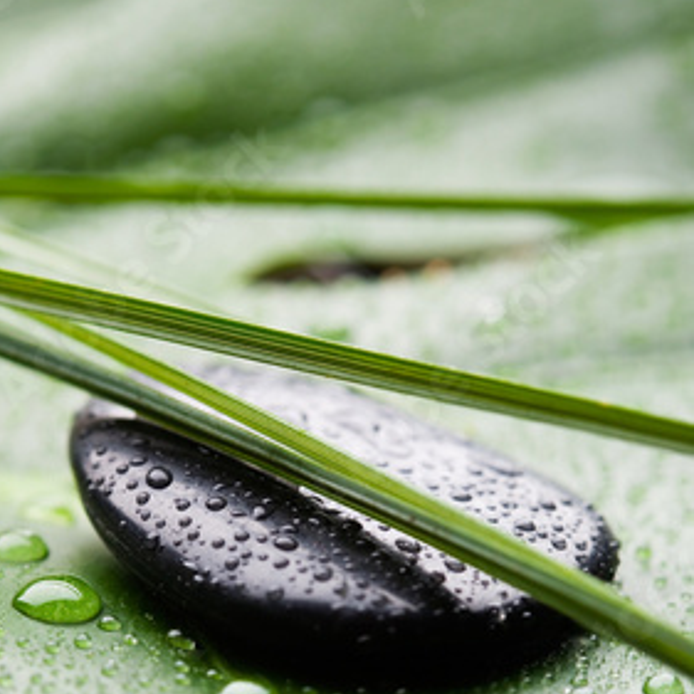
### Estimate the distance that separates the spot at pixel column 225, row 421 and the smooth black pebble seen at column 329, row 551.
around 1.7 cm

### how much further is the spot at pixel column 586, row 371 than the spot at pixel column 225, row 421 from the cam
around 6.4 cm

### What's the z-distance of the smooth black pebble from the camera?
around 16.8 cm

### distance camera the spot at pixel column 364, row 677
around 16.7 cm

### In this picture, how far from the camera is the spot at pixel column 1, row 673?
around 16.9 cm

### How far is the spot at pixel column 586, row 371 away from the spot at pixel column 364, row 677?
around 8.4 cm

